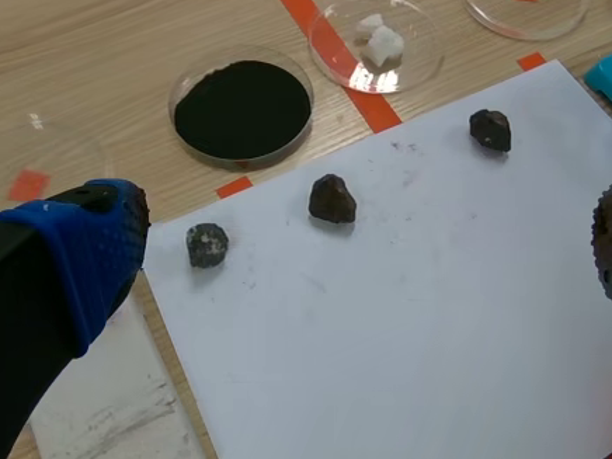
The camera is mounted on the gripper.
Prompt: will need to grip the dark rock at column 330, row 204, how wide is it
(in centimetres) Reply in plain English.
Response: The dark rock at column 330, row 204 measures 2.3 centimetres across.

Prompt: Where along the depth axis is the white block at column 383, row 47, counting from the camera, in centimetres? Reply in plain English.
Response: The z-distance from the camera to the white block at column 383, row 47 is 35.9 centimetres.

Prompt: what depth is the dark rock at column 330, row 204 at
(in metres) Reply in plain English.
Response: The z-distance from the camera to the dark rock at column 330, row 204 is 0.300 metres.

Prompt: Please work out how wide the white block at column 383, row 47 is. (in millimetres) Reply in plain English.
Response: To grasp the white block at column 383, row 47, the gripper must open about 22 millimetres.

